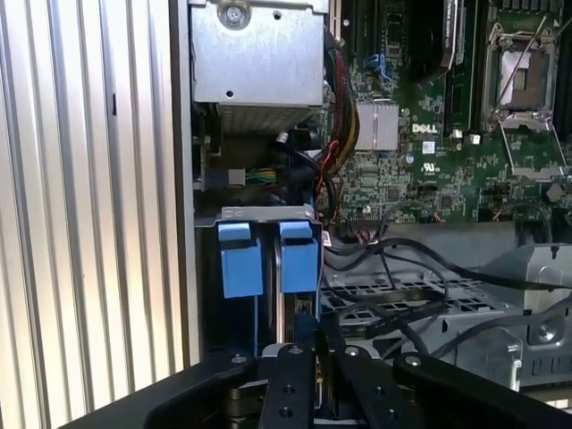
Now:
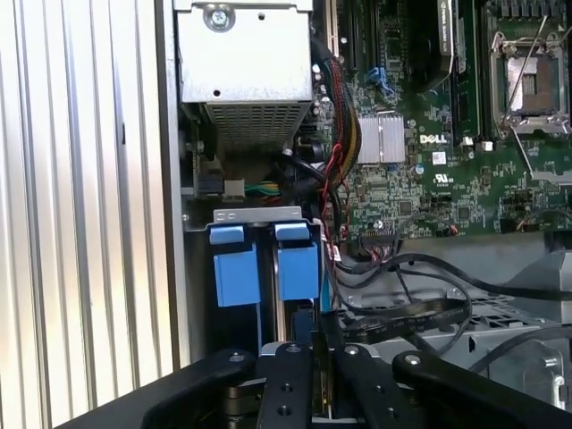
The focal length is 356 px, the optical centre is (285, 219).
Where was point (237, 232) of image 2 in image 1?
[244, 230]
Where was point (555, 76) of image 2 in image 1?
[544, 72]
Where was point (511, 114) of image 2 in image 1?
[500, 108]
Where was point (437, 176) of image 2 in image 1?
[425, 165]
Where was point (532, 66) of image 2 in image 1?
[524, 61]
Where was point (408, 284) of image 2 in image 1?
[390, 266]
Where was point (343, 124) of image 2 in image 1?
[343, 117]
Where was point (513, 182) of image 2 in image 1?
[494, 174]
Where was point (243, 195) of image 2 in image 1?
[243, 183]
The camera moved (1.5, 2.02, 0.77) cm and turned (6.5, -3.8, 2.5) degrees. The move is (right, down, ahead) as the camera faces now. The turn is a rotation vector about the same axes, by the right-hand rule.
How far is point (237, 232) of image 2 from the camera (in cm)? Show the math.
Match in image 1: (244, 230)
Lens distortion: small
Without the rotation = (244, 230) rotated by (-6.5, 3.8, -2.5) degrees = (269, 272)
Shift in y = 272 - 232 = 40 px
Pixels from centre = 272 - 219 = 53 px
Depth = (focal length × move down - pixels from centre × move ahead) / shift = (356 × 2.02 - 53 × 0.77) / 40 = (719.12 - 40.81) / 40 = 678.31 / 40 = 17.0 cm
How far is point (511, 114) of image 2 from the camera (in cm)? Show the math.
Match in image 1: (500, 108)
Lens distortion: small
Without the rotation = (500, 108) rotated by (-6.5, 3.8, -2.5) degrees = (522, 137)
Shift in y = 137 - 114 = 23 px
Pixels from centre = 137 - 219 = -82 px
Depth = (focal length × move down - pixels from centre × move ahead) / shift = (356 × 2.02 - (-82) × 0.77) / 23 = (719.12 - (-63.14)) / 23 = 782.26 / 23 = 34.0 cm
